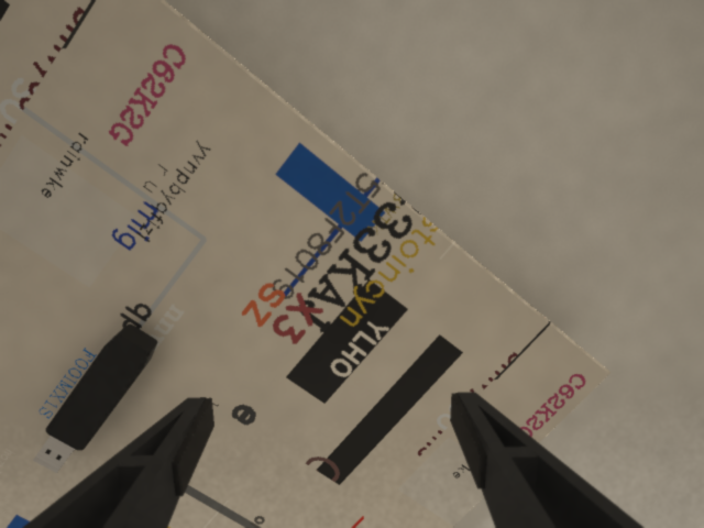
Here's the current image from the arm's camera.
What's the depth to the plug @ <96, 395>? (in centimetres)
~13.7 centimetres.
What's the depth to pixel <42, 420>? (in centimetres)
~14.9 centimetres.
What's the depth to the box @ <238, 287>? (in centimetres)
~14.1 centimetres.
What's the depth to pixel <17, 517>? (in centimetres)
~15.8 centimetres.
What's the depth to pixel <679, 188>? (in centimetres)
~16.8 centimetres.
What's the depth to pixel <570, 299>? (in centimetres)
~17.7 centimetres.
